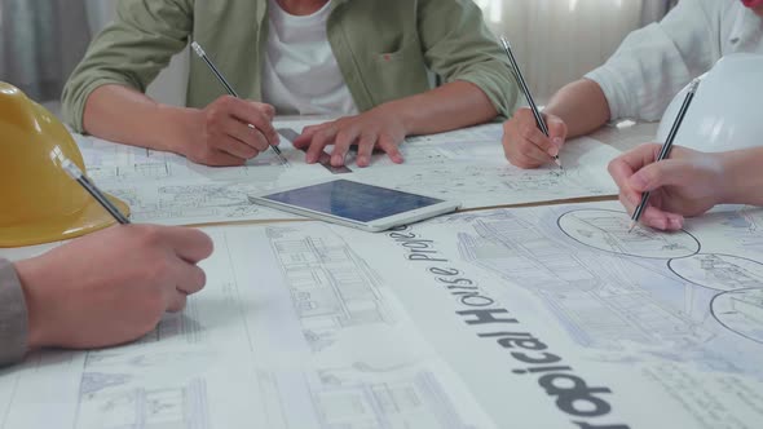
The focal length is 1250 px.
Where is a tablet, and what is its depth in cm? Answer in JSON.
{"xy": [356, 204], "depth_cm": 137.0}
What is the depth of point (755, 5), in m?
1.626
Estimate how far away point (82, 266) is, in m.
1.046
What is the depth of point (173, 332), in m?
1.063
